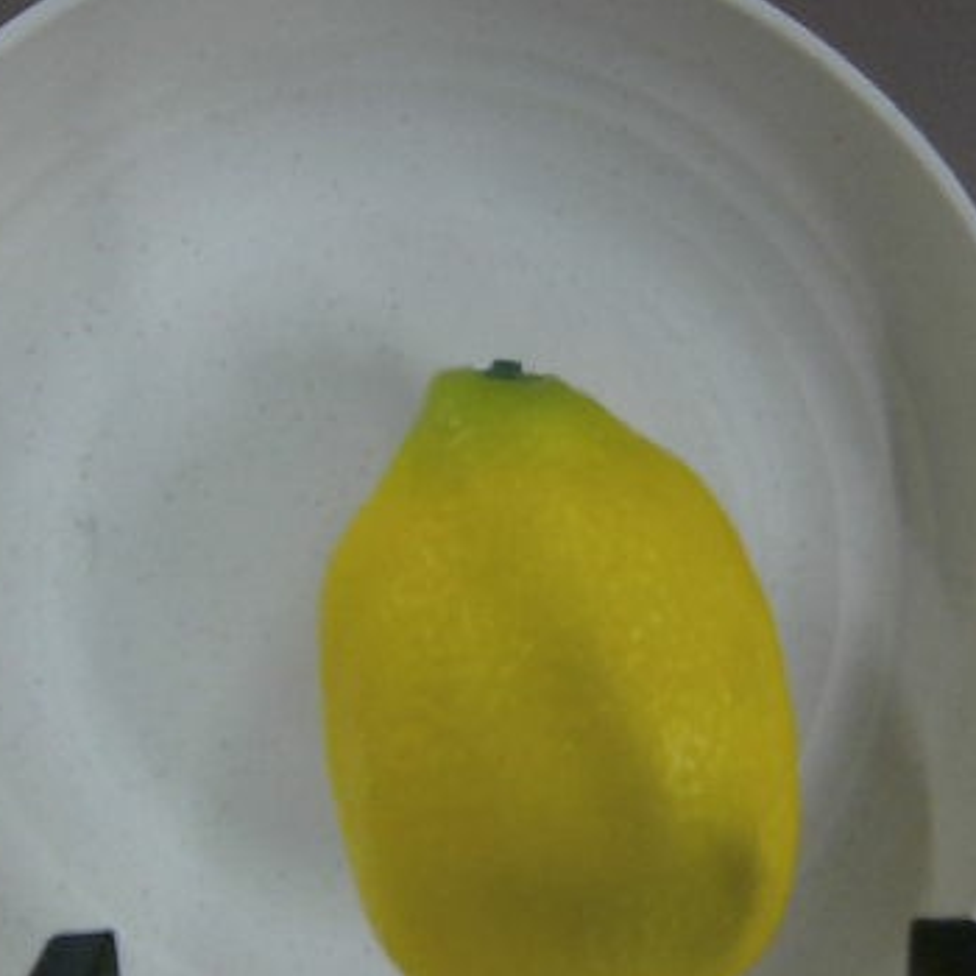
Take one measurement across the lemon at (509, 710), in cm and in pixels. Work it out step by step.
Actual size ≈ 5.8 cm
Edge pixels: (324, 723), (783, 692)
Size in pixels = sqrt((783 - 324)^2 + (723 - 692)^2) = 460 px
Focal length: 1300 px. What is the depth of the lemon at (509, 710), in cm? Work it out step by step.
Depth = focal length * actual size / size in pixels = 1300 * 5.8 / 460 = 16.4 cm
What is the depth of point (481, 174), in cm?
20.2
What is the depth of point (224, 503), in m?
0.205
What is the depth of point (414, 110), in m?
0.199
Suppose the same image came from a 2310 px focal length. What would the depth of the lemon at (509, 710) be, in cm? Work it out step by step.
Depth = focal length * actual size / size in pixels = 2310 * 5.8 / 460 = 29.1 cm
